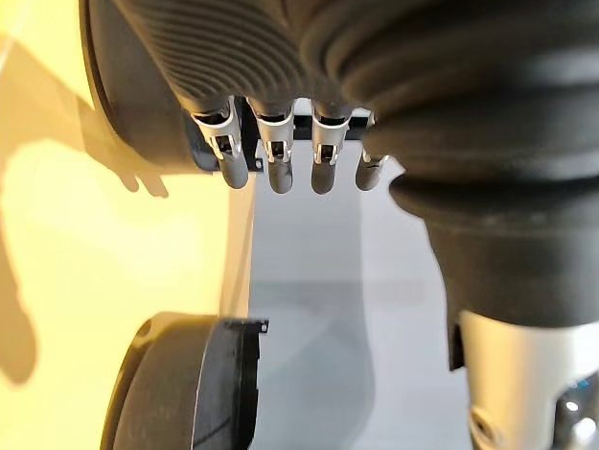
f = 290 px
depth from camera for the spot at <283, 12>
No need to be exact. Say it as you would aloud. Fifty-nine millimetres
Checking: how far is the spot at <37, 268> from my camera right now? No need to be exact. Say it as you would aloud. One hundred millimetres
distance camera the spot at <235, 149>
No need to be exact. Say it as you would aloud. One hundred thirty-eight millimetres
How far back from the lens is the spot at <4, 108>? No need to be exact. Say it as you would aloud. Eighty-nine millimetres
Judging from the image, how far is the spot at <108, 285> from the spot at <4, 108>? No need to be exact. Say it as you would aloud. Seventy-nine millimetres
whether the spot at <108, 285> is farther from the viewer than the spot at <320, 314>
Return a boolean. False
